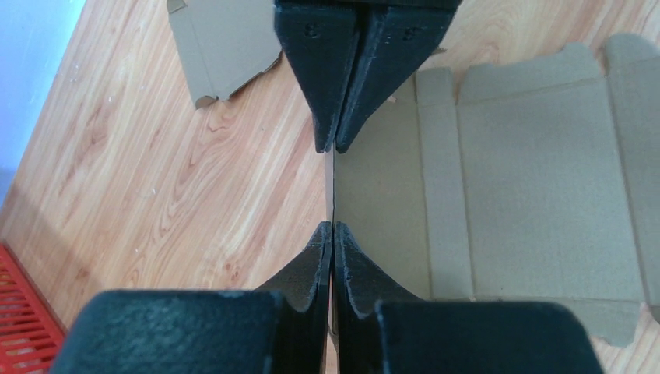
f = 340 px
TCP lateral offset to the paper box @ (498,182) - Right: 0.10 m.
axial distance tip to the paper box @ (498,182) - 0.05 m.
